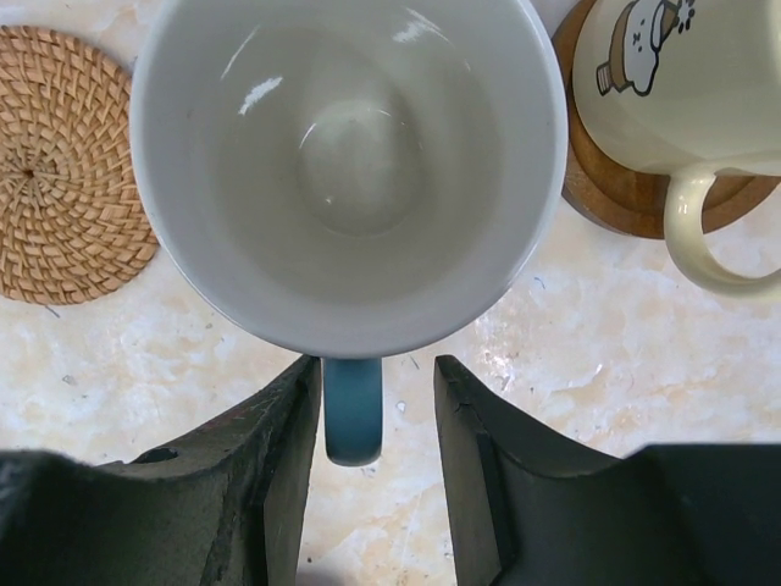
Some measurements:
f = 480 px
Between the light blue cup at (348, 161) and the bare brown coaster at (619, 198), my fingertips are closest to the light blue cup.
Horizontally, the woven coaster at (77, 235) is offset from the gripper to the left.
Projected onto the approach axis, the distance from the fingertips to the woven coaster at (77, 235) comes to 2.5 inches.
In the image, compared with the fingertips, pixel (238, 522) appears lower.
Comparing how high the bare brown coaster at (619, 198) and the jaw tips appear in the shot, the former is higher.
